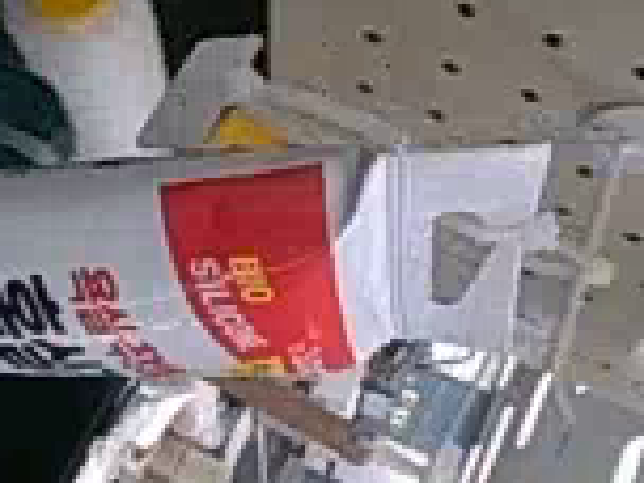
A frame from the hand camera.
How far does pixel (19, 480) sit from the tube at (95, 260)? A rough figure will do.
About 47 inches, straight-line.

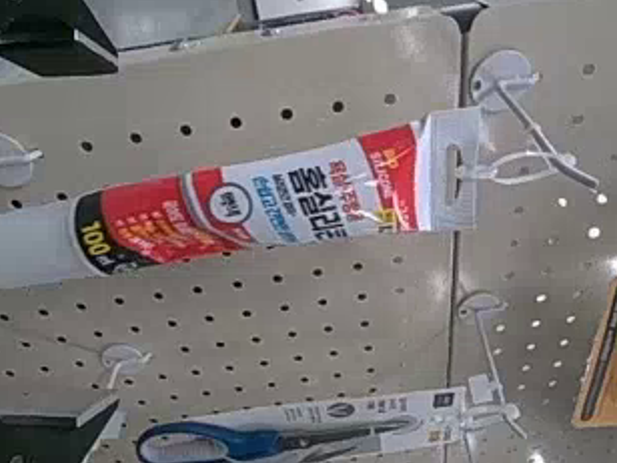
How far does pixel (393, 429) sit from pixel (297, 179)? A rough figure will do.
About 8 inches, straight-line.

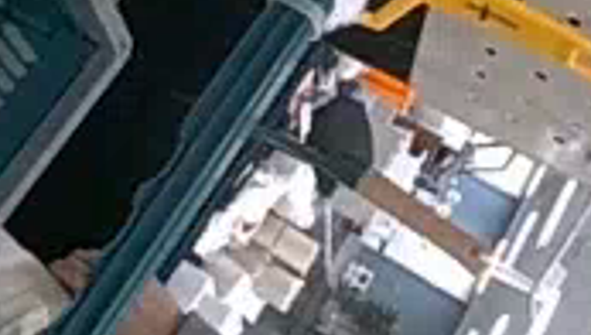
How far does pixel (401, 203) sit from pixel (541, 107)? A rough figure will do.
About 4 inches, straight-line.

